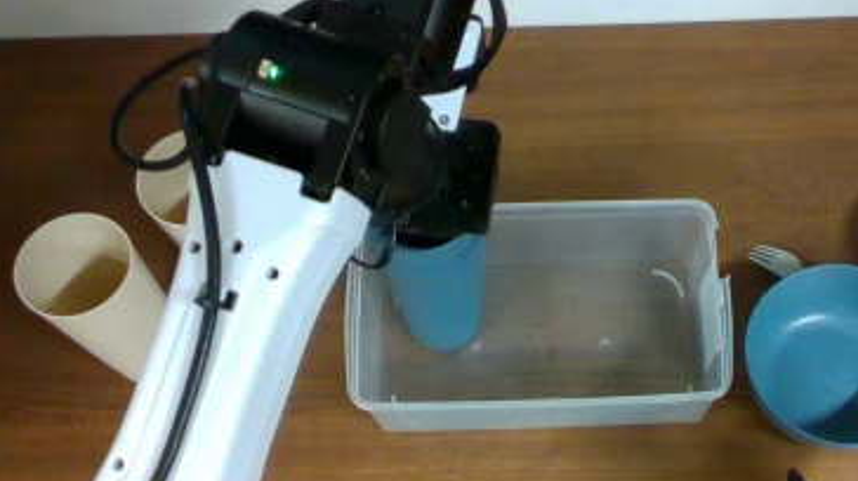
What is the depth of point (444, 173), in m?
0.592
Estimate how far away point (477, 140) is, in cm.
61.4
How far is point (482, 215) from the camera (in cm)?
61.3
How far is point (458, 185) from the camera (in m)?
0.614
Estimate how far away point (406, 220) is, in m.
0.615
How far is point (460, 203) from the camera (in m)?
0.614
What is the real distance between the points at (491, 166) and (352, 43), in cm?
17.9
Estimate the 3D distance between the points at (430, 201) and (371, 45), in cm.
16.3
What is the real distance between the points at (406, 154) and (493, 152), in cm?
14.1
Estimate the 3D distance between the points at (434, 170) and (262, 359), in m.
0.175
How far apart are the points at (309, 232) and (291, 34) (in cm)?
8.3
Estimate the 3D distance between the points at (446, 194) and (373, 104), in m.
0.175
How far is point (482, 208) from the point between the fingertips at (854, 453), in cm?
33.4
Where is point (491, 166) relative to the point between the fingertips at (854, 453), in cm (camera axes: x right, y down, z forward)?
-24.8, -17.9, -15.3
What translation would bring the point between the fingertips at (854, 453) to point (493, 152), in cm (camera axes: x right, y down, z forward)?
-24.7, -18.7, -15.3
